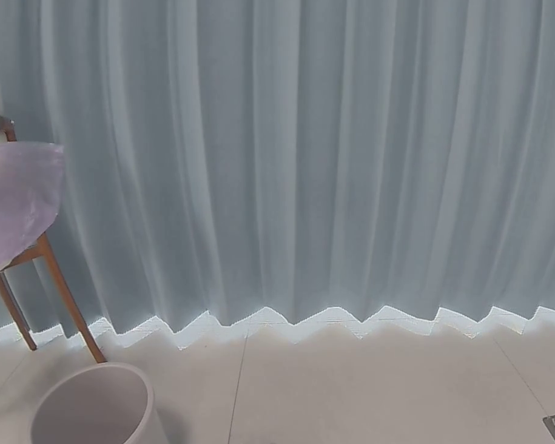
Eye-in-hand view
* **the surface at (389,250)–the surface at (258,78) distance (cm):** 54
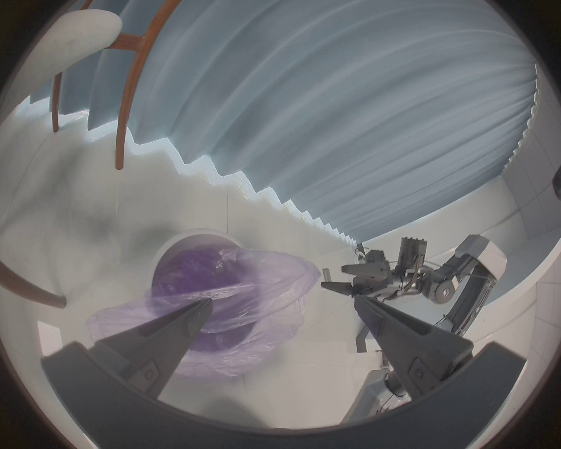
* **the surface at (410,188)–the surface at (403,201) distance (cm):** 19
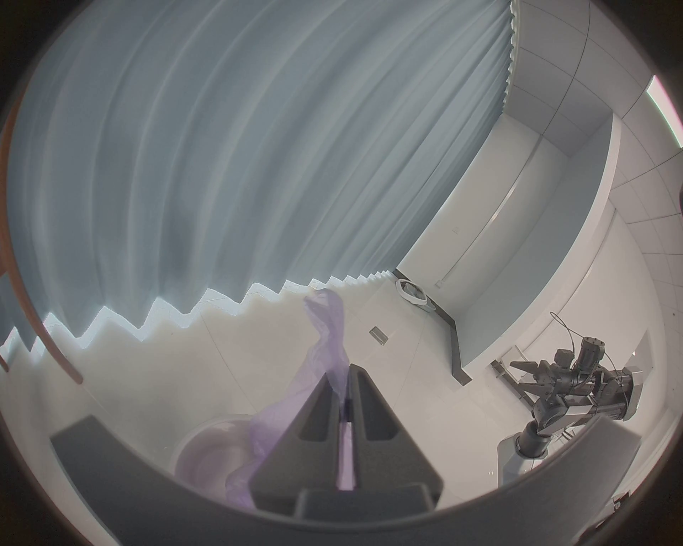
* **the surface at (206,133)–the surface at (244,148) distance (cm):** 10
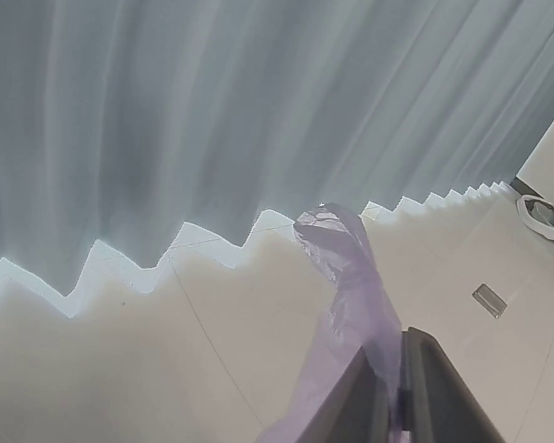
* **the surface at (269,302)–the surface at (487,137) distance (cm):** 105
